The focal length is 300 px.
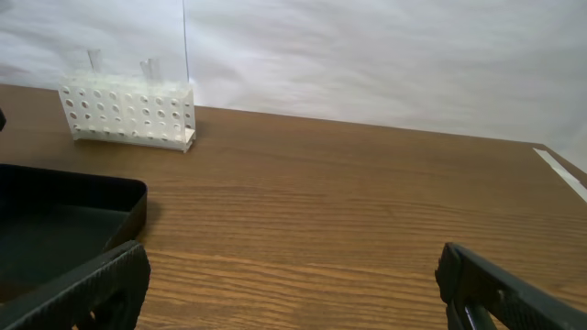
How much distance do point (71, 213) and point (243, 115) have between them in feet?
1.154

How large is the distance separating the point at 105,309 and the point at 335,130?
0.548 m

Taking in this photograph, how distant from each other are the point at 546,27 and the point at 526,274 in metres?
0.461

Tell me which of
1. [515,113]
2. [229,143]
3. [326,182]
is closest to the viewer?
[326,182]

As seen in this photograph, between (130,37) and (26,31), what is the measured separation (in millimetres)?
193

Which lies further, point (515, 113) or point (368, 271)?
point (515, 113)

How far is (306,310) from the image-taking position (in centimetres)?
26.8

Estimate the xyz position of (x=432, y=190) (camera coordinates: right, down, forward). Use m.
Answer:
(0.214, 0.034, 0.457)

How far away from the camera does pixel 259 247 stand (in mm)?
324

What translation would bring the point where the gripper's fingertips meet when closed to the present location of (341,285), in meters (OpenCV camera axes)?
(0.048, 0.085, 0.196)

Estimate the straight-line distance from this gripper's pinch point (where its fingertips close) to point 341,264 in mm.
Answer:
235

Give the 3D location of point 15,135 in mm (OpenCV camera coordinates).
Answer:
(-425, -50, 458)

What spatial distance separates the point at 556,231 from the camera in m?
0.406

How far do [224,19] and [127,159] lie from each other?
0.979ft

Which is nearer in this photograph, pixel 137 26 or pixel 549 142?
pixel 137 26

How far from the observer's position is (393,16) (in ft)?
1.737

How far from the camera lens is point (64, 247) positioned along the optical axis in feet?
0.966

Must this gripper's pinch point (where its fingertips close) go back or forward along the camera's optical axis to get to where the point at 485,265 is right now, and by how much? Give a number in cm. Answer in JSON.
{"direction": "back", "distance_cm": 1.8}

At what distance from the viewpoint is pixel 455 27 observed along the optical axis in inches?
21.11

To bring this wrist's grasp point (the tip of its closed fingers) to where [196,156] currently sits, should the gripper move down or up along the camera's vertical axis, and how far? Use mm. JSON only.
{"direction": "up", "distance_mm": 49}

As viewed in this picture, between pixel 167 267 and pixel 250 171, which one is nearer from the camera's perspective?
pixel 167 267

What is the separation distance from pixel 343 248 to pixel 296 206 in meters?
0.084

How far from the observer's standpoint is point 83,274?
0.076 metres

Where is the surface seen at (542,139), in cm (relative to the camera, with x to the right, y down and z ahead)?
(55.1, -6.2, 65.5)

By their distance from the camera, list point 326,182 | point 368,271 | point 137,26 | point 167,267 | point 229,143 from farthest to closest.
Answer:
point 137,26
point 229,143
point 326,182
point 368,271
point 167,267

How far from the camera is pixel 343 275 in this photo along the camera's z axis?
30.6 cm

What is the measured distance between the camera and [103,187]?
328mm
